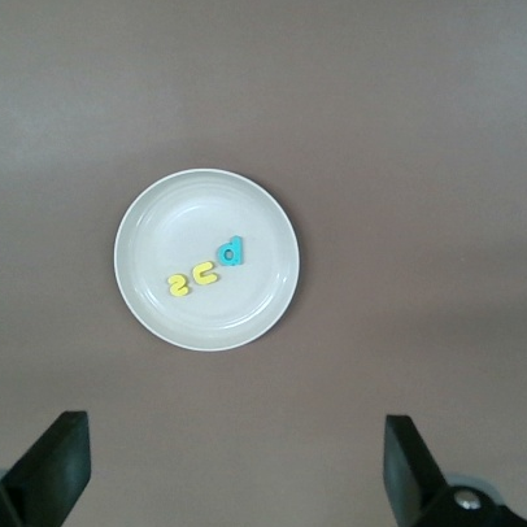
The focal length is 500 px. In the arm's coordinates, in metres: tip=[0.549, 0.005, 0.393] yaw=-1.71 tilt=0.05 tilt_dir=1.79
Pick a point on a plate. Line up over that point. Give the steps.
Plate: at (207, 242)
Where the gripper would land: (279, 250)
Error right in the picture ≈ -0.080 m
Error up in the picture ≈ 0.009 m
Picture right, in the arm's axes = (cos(yaw), sin(yaw)) = (cos(-1.71), sin(-1.71)) = (-0.139, -0.990)
Picture up, in the arm's axes = (-sin(yaw), cos(yaw)) = (0.990, -0.139)
Move = error right × picture right + error up × picture up = -0.080 × (-0.139, -0.990) + 0.009 × (0.990, -0.139) = (0.020, 0.078) m
Target = tip + move = (0.549, 0.005) + (0.020, 0.078) = (0.569, 0.083) m
Distance to move = √(0.020² + 0.078²) = 0.081 m
Already lined up (within 0.02 m)? 0.081 ≥ 0.02, so no
